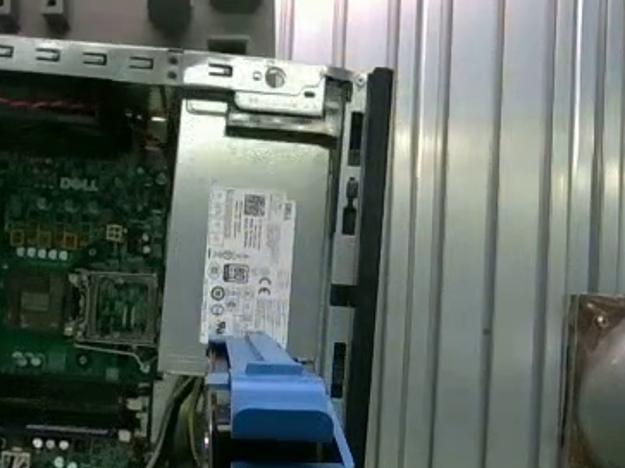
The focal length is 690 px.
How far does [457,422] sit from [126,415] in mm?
240

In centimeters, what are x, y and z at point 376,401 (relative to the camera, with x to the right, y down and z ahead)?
(4.6, 12.3, 50.7)

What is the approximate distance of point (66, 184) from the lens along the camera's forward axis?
0.458 m

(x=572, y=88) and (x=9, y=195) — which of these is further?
(x=572, y=88)

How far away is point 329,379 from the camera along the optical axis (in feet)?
1.073

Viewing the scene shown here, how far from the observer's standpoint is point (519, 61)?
544 millimetres

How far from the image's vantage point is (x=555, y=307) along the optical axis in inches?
20.93

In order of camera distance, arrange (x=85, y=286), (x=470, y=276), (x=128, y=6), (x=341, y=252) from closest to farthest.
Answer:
1. (x=341, y=252)
2. (x=85, y=286)
3. (x=128, y=6)
4. (x=470, y=276)

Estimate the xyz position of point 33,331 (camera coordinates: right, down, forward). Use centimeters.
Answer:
(-19.0, 6.6, 44.5)

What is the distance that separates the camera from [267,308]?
0.334 metres

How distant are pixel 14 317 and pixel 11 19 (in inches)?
8.18

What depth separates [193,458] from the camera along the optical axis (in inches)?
18.33

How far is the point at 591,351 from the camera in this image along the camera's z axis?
52.0 centimetres

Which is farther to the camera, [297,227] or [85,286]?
[85,286]

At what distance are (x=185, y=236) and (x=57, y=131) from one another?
0.318ft

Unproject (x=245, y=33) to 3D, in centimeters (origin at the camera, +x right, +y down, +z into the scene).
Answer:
(-5.0, -14.6, 50.3)

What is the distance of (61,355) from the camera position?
447 mm

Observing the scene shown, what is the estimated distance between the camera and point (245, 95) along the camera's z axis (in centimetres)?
33.0

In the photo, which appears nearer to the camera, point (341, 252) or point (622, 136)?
point (341, 252)

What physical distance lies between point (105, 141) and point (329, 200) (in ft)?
0.461

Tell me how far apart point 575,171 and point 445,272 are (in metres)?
0.127

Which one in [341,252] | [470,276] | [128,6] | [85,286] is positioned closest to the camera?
[341,252]

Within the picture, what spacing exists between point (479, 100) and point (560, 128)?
0.213 ft
